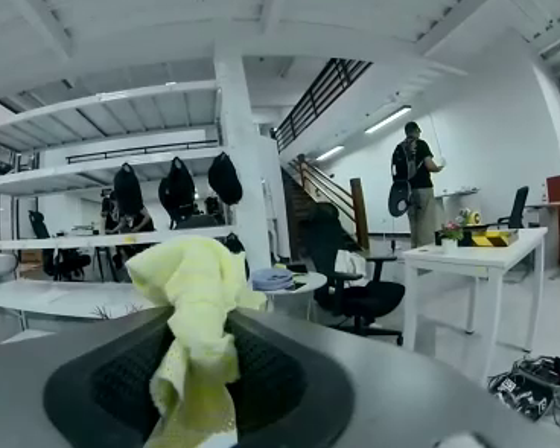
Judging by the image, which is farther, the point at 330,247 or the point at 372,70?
the point at 372,70

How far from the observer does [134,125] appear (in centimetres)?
137.9

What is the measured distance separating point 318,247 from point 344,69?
12.129 ft

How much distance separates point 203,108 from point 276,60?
3782mm

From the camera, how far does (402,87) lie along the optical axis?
3511 millimetres

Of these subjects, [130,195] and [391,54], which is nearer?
[130,195]

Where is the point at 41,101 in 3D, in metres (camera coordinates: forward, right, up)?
(3.046, -5.543, 2.915)

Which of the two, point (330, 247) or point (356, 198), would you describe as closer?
point (330, 247)

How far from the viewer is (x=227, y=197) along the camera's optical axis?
111.1 centimetres

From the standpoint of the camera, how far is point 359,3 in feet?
5.600

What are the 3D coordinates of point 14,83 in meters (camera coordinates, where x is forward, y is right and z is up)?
(0.971, -2.470, 1.347)

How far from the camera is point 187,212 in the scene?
106.9cm

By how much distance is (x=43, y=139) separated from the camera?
3.559 ft

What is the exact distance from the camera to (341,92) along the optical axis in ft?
12.704

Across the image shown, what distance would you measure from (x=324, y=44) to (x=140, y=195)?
2.311 metres

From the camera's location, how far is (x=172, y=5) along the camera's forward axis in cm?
125.7

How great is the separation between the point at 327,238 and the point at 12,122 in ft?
8.032
